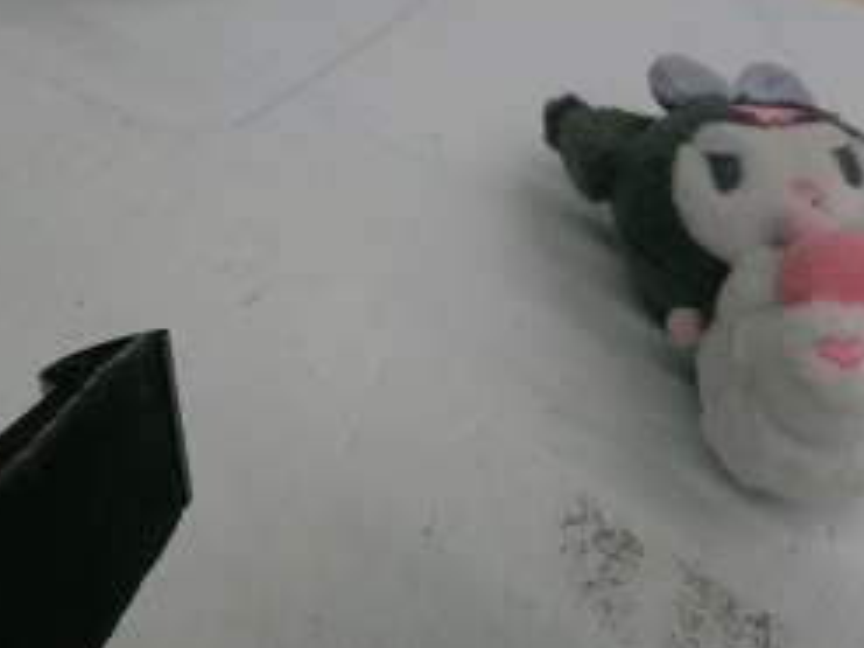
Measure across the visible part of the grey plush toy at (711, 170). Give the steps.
True size ≈ 5.3 cm
Edge pixels: (616, 226), (816, 110)
Size in the image = √((816 − 616)² + (226 − 110)²) = 231 px
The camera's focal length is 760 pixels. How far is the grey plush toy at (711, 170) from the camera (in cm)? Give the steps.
Distance = focal length × true size / size in the image = 760 × 5.3 / 231 = 17.4 cm
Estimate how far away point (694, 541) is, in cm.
16.1
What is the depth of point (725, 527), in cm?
16.3
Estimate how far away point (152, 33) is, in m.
0.286
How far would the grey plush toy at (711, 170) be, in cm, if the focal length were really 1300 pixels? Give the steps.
Distance = focal length × true size / size in the image = 1300 × 5.3 / 231 = 29.8 cm
